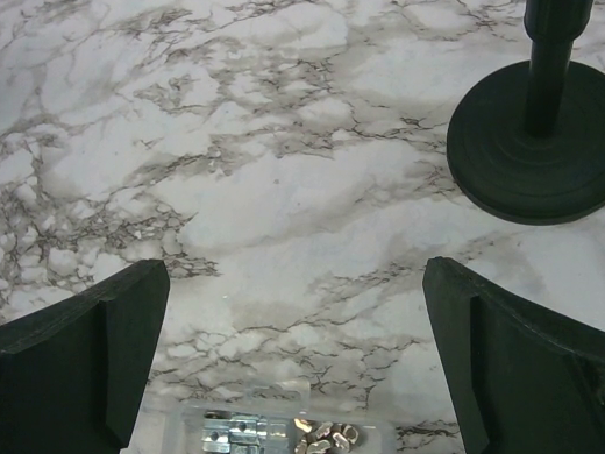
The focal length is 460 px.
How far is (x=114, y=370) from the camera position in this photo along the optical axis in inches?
4.38

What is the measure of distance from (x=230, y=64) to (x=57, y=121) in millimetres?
208

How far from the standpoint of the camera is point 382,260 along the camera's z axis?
299mm

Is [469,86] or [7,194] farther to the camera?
[7,194]

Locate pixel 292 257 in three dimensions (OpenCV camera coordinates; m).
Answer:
(-0.007, 0.021, 0.325)

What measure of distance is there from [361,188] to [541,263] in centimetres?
12.4

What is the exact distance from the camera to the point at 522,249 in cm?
26.8

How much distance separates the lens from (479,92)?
293 millimetres

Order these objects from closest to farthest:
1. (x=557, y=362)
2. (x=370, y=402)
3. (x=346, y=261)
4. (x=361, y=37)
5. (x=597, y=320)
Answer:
(x=557, y=362) → (x=597, y=320) → (x=370, y=402) → (x=346, y=261) → (x=361, y=37)

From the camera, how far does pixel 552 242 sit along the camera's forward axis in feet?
0.863

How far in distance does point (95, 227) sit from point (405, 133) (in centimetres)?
27.9

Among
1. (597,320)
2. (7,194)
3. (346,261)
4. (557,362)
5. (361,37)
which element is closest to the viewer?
(557,362)

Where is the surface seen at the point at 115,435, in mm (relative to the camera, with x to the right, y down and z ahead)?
(-45, 50, 112)

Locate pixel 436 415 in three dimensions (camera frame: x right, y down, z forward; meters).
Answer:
(0.076, 0.106, 0.259)

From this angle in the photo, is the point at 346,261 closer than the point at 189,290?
Yes

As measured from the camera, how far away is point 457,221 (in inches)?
11.34

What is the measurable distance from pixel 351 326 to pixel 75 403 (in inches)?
8.51

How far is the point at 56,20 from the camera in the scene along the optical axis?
0.545m

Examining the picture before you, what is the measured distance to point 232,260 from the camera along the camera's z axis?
343 millimetres

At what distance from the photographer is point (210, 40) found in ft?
1.410

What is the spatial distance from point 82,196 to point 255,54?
20.8cm

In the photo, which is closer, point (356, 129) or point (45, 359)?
point (45, 359)

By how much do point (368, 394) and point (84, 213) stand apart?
11.82 inches
